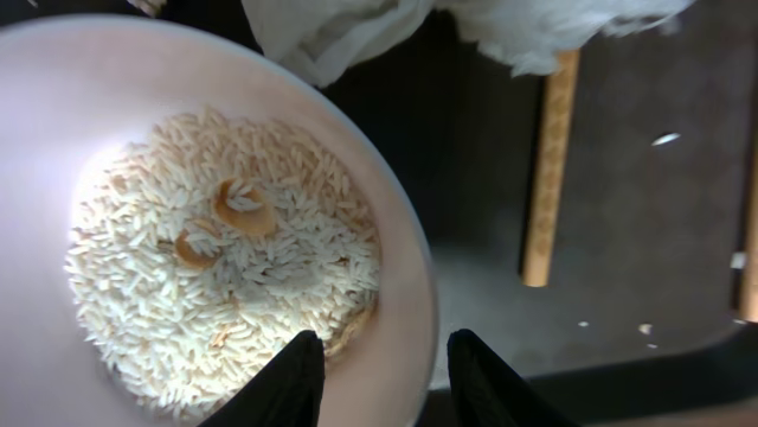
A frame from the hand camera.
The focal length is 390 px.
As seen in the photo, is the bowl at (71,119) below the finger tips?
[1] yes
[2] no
2
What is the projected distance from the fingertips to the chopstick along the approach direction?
4 centimeters.
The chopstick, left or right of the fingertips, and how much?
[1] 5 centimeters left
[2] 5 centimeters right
2
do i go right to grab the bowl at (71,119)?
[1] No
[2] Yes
1
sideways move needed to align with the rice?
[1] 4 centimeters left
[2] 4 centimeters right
1
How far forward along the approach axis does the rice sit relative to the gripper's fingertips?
2 centimeters.
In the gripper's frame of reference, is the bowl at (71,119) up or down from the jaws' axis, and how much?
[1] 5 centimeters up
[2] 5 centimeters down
1
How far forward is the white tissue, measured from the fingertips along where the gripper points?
3 centimeters.
